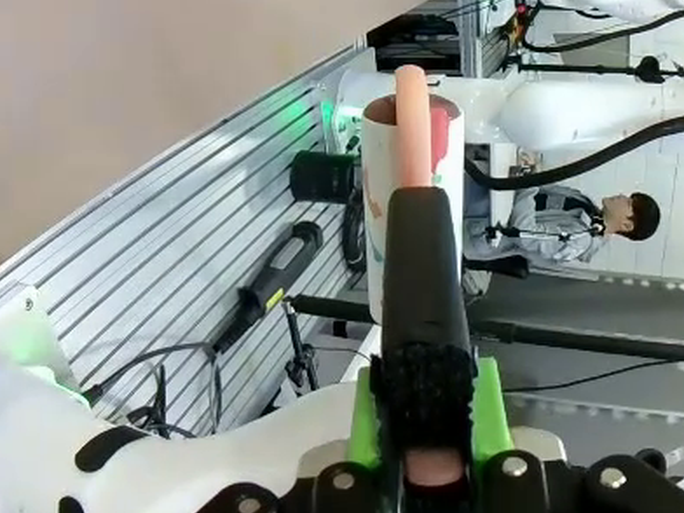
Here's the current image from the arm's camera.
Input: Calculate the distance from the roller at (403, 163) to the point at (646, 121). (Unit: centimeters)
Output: 77.3 centimeters.
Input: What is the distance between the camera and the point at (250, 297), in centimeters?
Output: 85.5 centimeters.
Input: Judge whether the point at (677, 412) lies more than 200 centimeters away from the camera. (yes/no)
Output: Yes.
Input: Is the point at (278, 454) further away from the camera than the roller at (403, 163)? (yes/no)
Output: Yes.
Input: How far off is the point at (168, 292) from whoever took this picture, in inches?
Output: 28.0 inches.
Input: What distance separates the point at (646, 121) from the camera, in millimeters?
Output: 834 millimeters.
